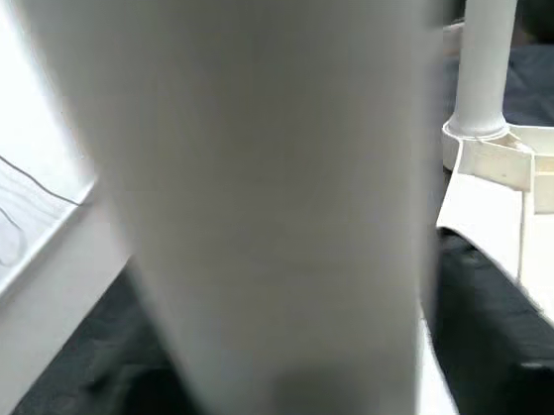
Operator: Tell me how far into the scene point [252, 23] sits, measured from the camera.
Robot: about 5.4 cm
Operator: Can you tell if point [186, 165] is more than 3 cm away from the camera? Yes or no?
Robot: yes
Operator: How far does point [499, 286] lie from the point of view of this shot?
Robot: about 6.9 cm
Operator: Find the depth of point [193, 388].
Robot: about 6.5 cm
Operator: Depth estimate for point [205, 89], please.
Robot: about 5.3 cm
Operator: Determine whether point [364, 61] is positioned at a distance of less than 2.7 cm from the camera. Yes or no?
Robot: no
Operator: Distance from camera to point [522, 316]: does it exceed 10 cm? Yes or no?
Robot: no
